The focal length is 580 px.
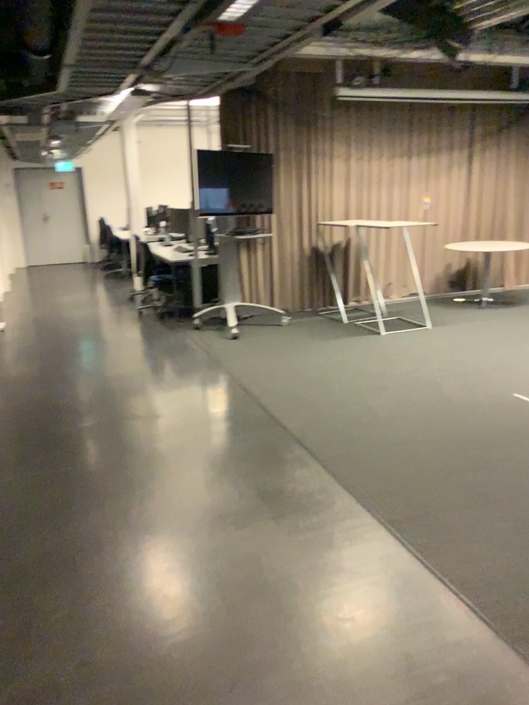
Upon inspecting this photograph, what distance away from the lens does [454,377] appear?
15.1ft

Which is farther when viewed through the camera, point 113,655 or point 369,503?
point 369,503

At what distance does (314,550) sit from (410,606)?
50 centimetres

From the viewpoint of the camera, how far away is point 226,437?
3.69 m

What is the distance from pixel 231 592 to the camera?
7.42ft

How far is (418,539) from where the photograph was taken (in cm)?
255

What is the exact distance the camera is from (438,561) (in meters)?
2.39

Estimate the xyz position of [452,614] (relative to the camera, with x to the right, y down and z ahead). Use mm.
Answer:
(679, 971, 2096)

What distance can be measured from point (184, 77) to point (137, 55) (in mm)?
620

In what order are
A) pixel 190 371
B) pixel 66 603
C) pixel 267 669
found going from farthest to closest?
pixel 190 371, pixel 66 603, pixel 267 669

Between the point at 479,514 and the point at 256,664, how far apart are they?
4.36 feet

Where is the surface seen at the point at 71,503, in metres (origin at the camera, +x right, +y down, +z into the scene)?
(-0.97, 0.80, 2.93)

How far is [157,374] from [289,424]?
4.91 feet

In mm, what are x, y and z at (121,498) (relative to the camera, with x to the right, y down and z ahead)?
(-726, 786, 2973)

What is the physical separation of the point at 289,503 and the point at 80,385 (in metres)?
2.44

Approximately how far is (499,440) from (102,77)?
119 inches

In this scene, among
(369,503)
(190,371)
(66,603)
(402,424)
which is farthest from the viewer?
(190,371)

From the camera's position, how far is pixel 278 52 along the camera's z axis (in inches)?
113

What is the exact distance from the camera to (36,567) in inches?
96.1

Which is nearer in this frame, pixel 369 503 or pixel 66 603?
pixel 66 603

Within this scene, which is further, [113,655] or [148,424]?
[148,424]

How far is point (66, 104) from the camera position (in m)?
3.91

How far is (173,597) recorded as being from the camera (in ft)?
7.34
